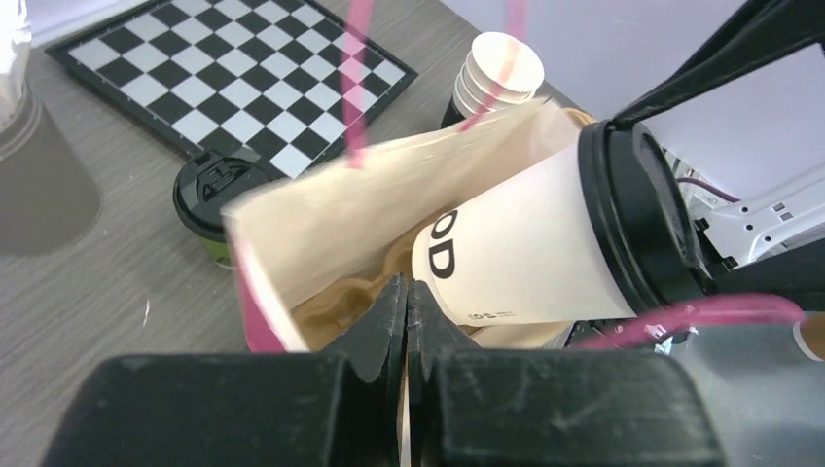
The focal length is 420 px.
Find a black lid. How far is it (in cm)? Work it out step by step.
Position in the image: (216, 177)
Opposite edges: (185, 224), (251, 150)
Span in pixels = sqrt((251 - 185)**2 + (224 - 150)**2) = 99 px
Actual span ~ 8.5 cm
Distance = focal length * actual span / span in pixels = 420 * 8.5 / 99 = 36.1 cm
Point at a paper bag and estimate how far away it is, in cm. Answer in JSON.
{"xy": [316, 226], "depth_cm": 22.8}
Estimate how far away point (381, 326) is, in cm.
9.8
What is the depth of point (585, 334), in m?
0.485
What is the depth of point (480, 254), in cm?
19.3
